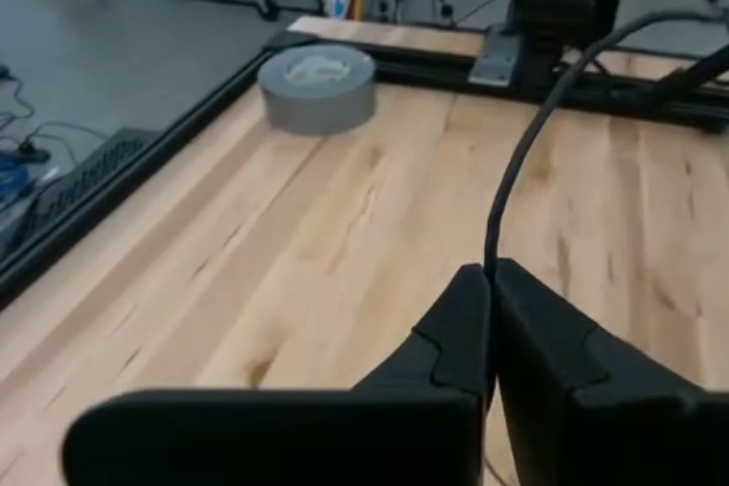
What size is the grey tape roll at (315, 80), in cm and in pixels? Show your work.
Physical size ≈ 12.4 cm
Opposite edges: (263, 92), (373, 87)
Size in pixels = √((373 - 263)² + (92 - 87)²) = 110 px
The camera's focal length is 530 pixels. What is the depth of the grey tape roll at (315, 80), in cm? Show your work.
Distance from the camera = focal length · physical size / size in pixels = 530 · 12.4 / 110 = 59.7 cm
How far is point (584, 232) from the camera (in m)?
0.49
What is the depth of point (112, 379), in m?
0.37
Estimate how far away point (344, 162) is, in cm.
56.5
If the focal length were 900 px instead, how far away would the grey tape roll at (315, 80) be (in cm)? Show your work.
Distance from the camera = focal length · physical size / size in pixels = 900 · 12.4 / 110 = 101.5 cm
